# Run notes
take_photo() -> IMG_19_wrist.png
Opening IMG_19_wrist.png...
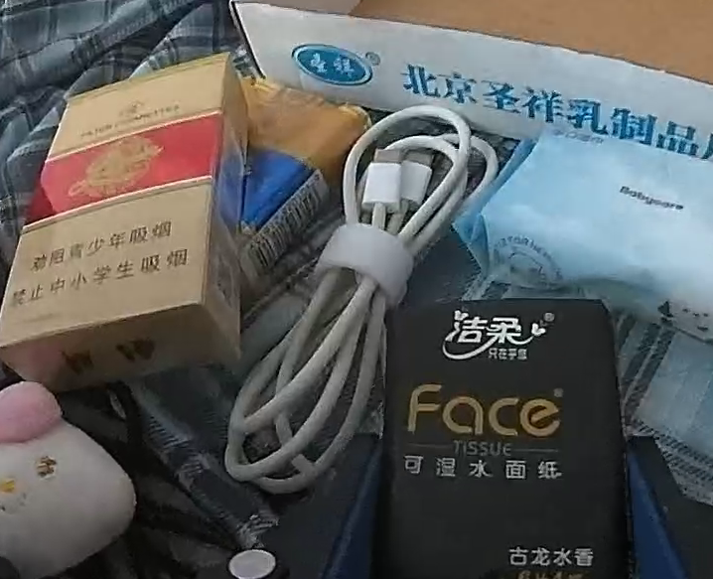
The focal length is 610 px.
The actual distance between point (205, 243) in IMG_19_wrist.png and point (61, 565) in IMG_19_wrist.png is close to 7.0 centimetres.
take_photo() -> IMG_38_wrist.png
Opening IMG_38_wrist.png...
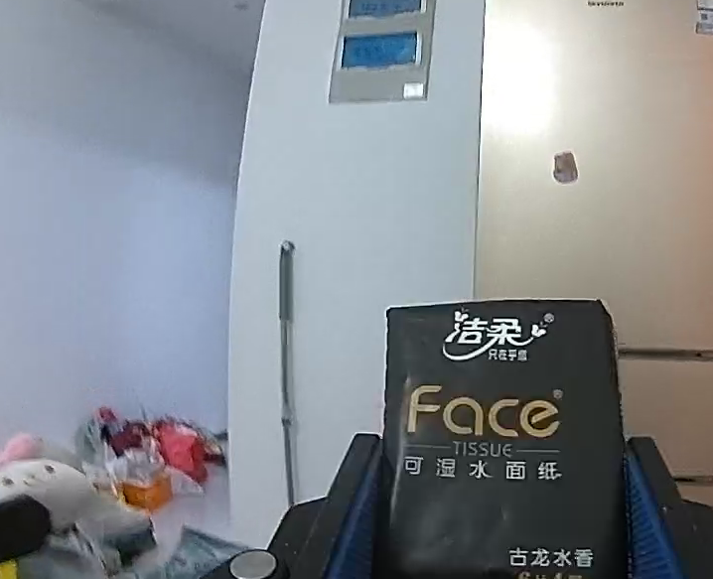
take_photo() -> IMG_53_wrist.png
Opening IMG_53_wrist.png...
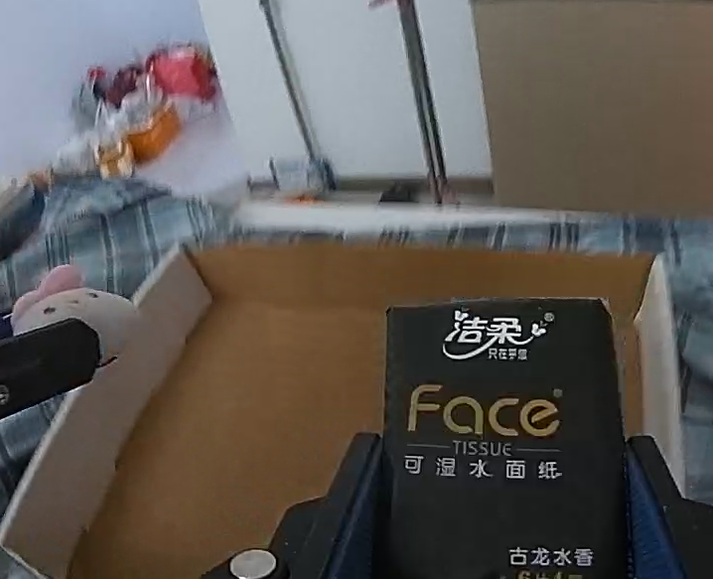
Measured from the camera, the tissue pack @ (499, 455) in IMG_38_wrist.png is 10.6 centimetres away.
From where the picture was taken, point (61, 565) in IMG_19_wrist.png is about 9.7 centimetres away.
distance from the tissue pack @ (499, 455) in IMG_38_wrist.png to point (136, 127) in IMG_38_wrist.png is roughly 348.3 centimetres
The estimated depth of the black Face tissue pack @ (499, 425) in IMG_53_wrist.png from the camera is 10.9 centimetres.
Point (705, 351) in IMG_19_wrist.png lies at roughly 12.7 centimetres from the camera.
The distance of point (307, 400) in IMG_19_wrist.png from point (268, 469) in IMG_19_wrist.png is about 1.9 centimetres.
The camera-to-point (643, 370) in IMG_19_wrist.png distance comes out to 12.9 centimetres.
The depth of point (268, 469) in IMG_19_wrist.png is 12.5 centimetres.
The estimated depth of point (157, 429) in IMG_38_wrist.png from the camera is 309.0 centimetres.
